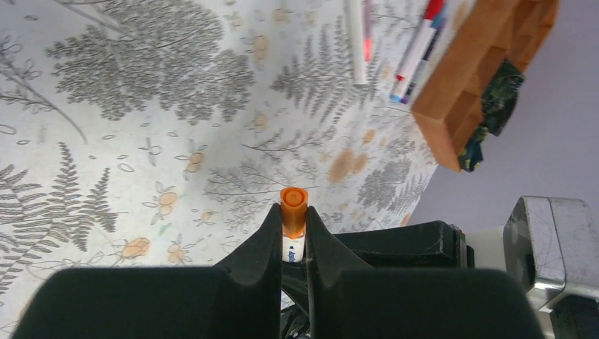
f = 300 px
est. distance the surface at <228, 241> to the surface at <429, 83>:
34 centimetres
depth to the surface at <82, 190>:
18 centimetres
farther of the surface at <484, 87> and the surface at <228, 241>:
the surface at <484, 87>
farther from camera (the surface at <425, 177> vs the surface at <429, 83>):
the surface at <425, 177>
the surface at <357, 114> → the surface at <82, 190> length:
27 centimetres
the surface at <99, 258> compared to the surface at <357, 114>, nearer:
the surface at <99, 258>
